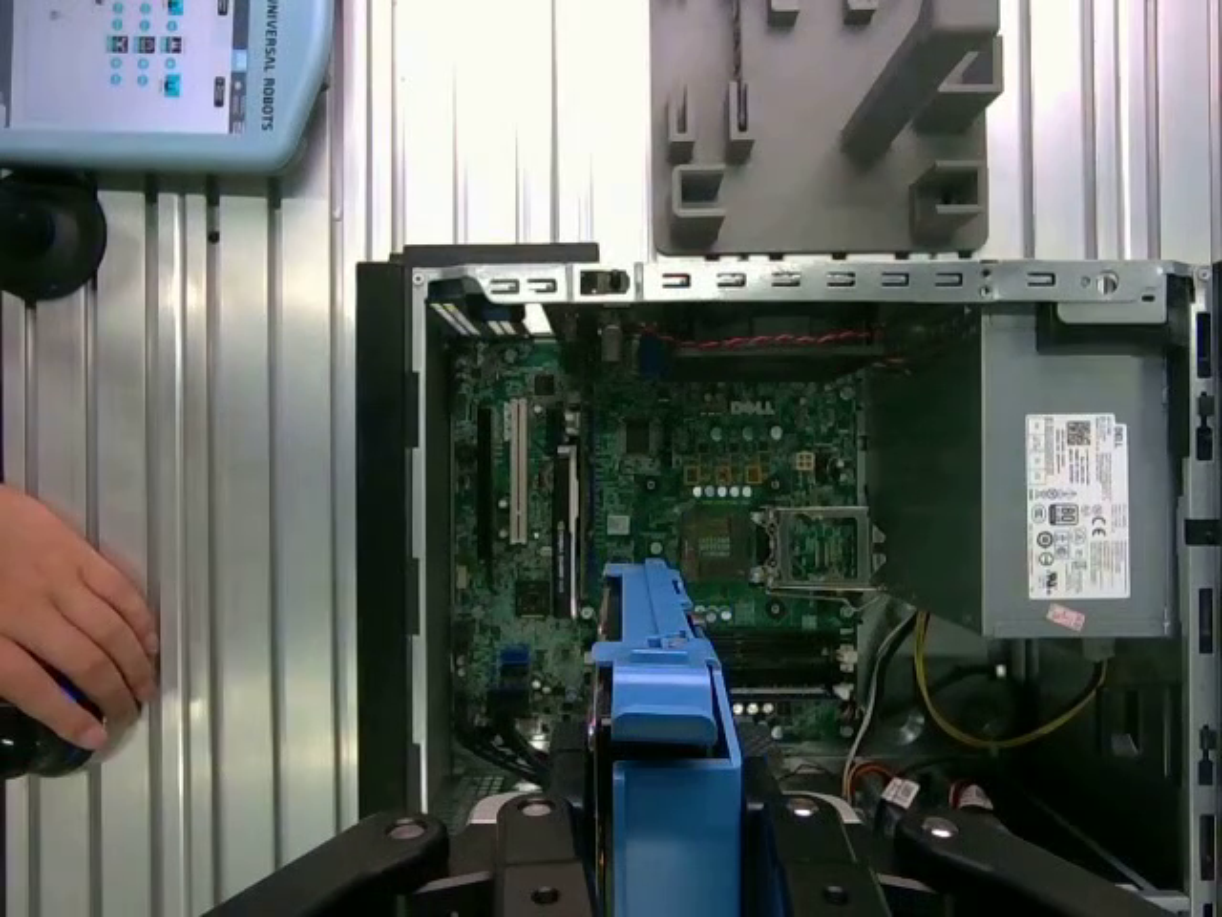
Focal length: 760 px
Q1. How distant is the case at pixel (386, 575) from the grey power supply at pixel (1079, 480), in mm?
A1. 289 mm

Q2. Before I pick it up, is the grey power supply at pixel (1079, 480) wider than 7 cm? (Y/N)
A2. Y

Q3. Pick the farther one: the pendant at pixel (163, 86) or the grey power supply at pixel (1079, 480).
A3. the pendant

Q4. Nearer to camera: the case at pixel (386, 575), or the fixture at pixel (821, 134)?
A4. the case

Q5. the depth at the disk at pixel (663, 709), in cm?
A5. 12.8 cm

